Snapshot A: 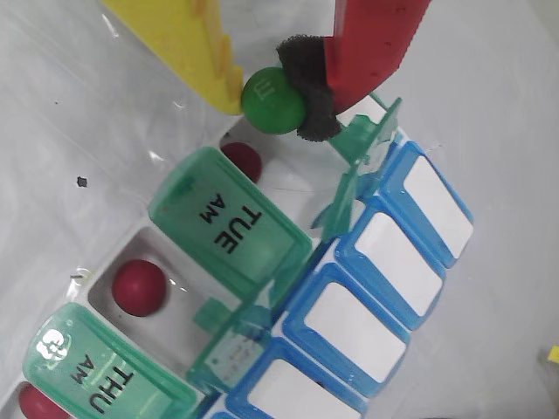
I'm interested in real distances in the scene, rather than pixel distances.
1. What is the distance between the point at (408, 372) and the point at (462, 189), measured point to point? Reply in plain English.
About 12.7 cm.
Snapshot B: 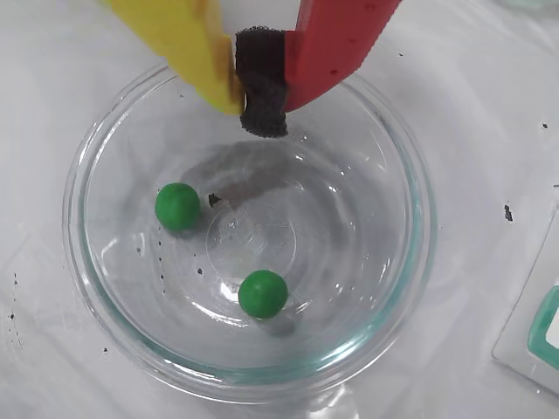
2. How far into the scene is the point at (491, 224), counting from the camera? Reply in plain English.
It's about 16.2 cm away.
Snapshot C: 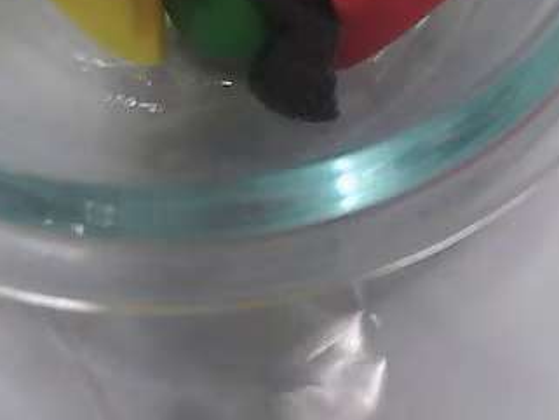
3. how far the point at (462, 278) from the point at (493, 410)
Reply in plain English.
3.7 cm or so.
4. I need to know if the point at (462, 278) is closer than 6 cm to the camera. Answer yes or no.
No
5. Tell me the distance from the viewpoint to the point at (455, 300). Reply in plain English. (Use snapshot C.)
About 12.6 cm.
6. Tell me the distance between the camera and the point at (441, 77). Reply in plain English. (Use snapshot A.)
Roughly 14.0 cm from the viewpoint.
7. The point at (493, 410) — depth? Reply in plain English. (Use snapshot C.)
12.1 cm.
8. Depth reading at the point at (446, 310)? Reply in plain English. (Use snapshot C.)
That's 12.5 cm.
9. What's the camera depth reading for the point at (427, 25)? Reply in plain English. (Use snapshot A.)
Estimated at 14.3 cm.
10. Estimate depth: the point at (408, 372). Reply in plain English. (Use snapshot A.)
Maybe 14.6 cm.
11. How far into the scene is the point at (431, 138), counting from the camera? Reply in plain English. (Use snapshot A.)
Close to 14.2 cm.
